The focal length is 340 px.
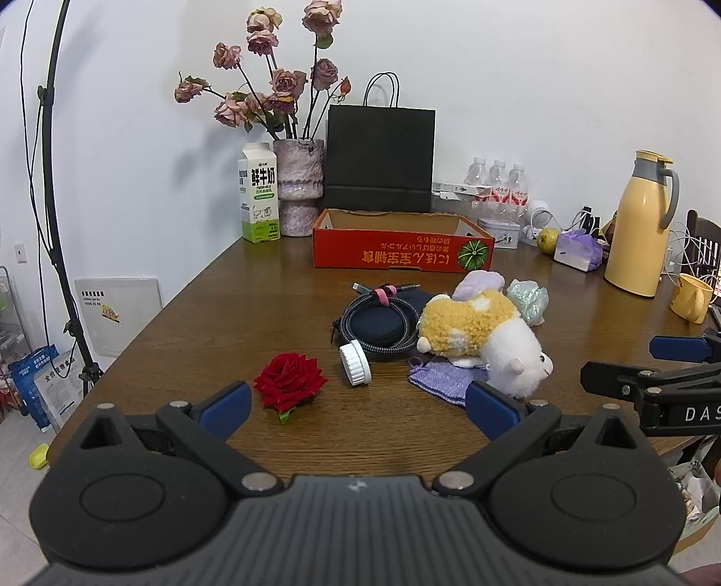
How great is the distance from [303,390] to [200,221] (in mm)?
803

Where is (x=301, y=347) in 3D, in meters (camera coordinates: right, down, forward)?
(-0.061, 0.051, 0.353)

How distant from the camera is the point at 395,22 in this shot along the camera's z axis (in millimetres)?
662

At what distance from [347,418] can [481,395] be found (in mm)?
161

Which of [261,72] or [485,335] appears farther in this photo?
[261,72]

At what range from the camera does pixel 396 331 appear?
34.9cm

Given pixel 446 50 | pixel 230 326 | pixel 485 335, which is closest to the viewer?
pixel 485 335

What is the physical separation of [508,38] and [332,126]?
0.59 metres

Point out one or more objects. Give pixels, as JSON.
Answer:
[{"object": "floor", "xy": [18, 433]}]

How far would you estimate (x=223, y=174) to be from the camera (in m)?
0.83

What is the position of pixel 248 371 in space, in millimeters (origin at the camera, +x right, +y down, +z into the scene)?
(-106, 68, 308)

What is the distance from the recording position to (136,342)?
336 mm

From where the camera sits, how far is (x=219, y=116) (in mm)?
564

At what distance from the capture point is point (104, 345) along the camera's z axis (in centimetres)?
103.2

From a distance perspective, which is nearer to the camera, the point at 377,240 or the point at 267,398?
the point at 267,398

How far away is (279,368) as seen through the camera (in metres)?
0.27

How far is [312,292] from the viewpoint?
489mm

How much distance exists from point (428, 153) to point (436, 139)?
0.450 ft
